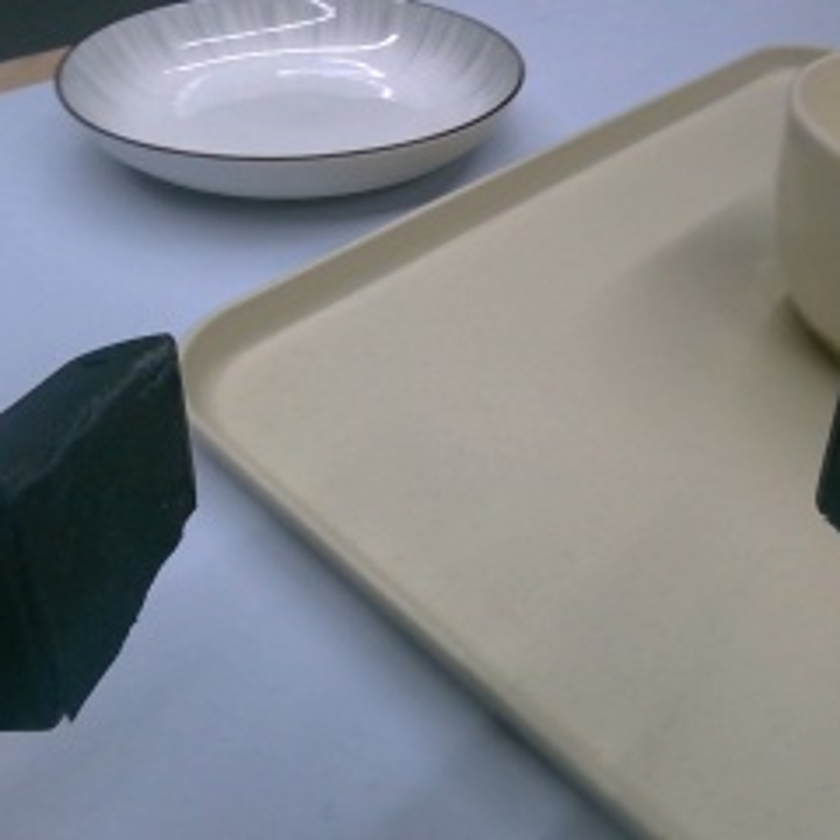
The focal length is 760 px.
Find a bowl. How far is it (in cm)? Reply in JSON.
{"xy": [257, 96], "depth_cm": 34.1}
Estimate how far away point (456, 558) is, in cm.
16.8
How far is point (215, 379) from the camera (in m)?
0.206
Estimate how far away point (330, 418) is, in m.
0.198
